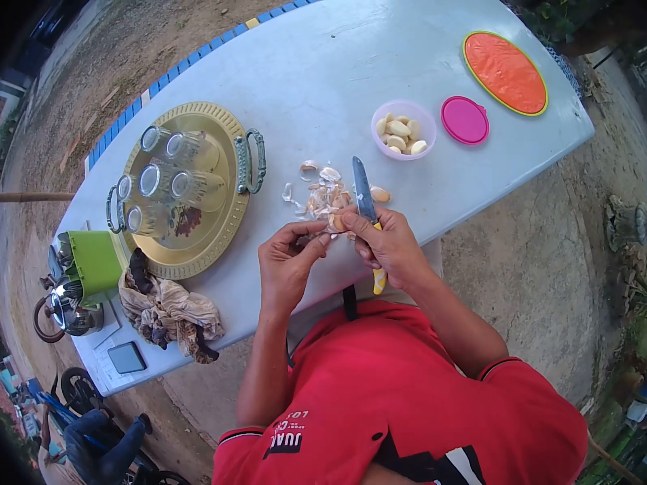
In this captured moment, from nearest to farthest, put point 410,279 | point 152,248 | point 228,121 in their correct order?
1. point 410,279
2. point 228,121
3. point 152,248

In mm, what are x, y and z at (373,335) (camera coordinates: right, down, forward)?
(79, 150, 375)

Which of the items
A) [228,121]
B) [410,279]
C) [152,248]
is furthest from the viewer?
[152,248]

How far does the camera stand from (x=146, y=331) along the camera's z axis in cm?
38.9

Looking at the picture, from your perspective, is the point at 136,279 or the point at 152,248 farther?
the point at 152,248

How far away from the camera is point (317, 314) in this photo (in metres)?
0.505

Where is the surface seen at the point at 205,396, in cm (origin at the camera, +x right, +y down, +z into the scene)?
(-74.7, 92.8, 118.3)

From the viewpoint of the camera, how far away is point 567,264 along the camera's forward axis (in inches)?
34.80

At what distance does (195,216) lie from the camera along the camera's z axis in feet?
1.343

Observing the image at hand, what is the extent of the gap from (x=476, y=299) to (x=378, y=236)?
973 millimetres

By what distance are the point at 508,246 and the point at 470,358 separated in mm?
975

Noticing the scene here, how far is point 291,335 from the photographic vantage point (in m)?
0.498

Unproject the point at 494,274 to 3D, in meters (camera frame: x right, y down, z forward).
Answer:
(0.804, 0.149, 0.968)

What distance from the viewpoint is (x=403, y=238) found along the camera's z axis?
11.83 inches

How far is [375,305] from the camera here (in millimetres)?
466

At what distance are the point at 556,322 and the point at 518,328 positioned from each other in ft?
1.096

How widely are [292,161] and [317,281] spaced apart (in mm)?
199

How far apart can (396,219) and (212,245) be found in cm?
28.7

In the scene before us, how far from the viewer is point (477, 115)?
0.347 m

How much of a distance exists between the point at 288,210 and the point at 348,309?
0.210m

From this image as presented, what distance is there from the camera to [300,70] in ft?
1.263

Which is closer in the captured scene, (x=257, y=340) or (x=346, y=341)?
(x=257, y=340)
